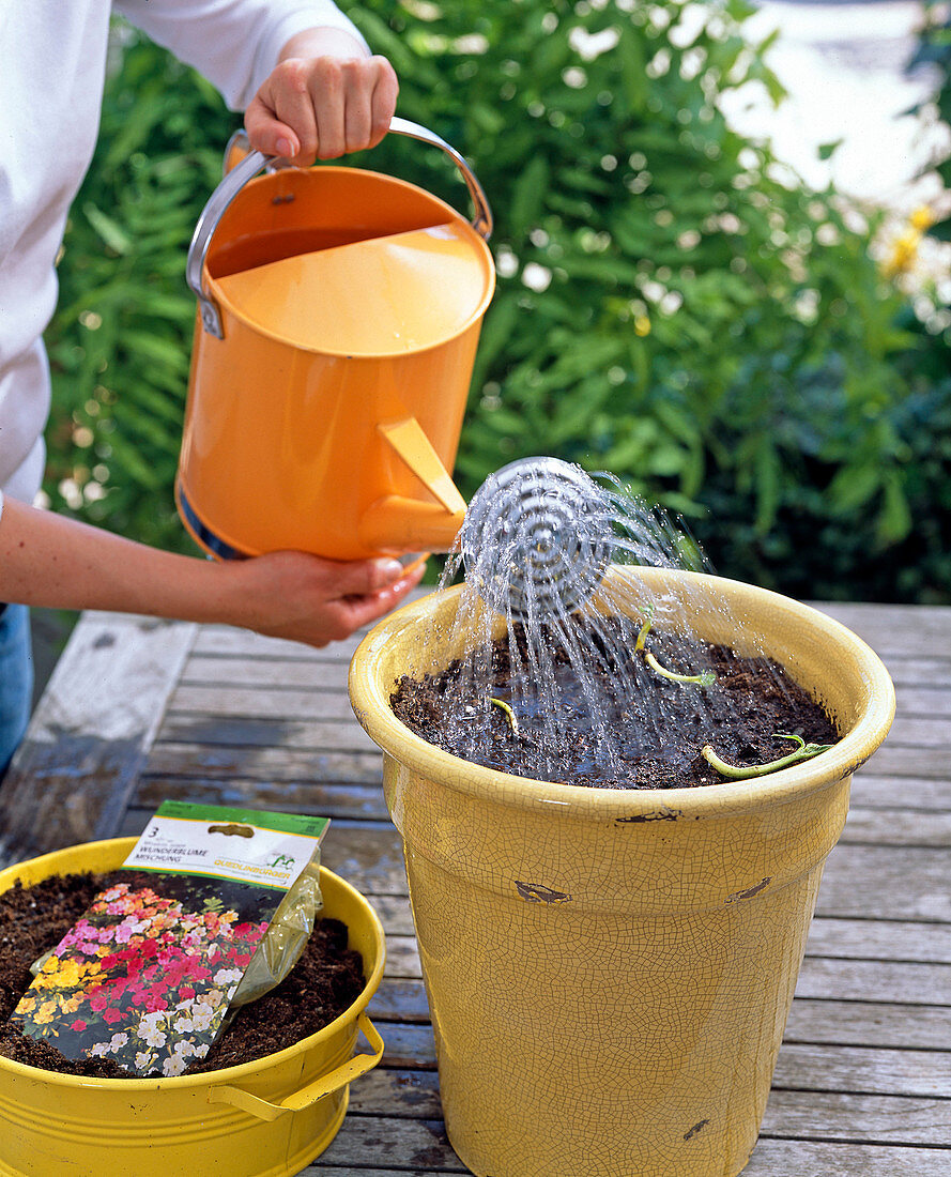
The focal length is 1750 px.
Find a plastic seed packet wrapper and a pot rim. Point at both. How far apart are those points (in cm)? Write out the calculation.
Plastic seed packet wrapper: pixel (180, 938), depth ≈ 101.0 cm
Pot rim: pixel (627, 797), depth ≈ 86.0 cm
Offset across the image ≈ 26.5 cm
Depth offset = 101.0 - 86.0 = 15.0 cm
Straight-line distance = √(offset across the image² + depth offset²) = √(26.5² + 15.0²) = 30.5 cm
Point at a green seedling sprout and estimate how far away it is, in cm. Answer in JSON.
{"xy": [764, 767], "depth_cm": 91.3}
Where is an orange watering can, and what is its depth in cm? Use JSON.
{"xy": [331, 360], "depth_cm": 100.6}
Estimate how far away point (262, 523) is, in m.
1.09
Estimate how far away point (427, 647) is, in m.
1.04
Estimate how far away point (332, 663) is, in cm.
150.1
